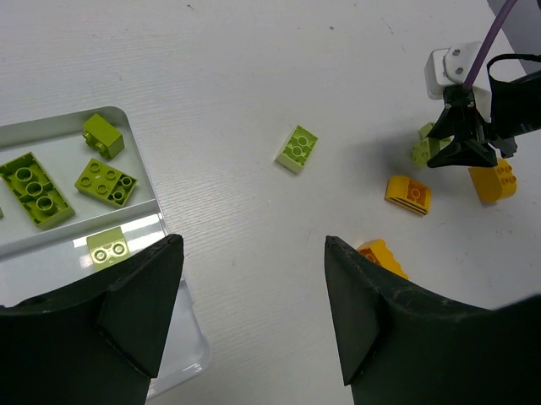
(1) Which way, right or left, is the correct direction to pan the camera to centre the lime green brick near (104,183)?
Solution: left
(2) If the camera were rotated 180 degrees about its viewing axis, would the lime green brick near (104,183) appear to the right of the gripper?
Solution: yes
(3) If you read the photo like a line of English text, does the white tray near (40,261) come after or before the middle?
Solution: before
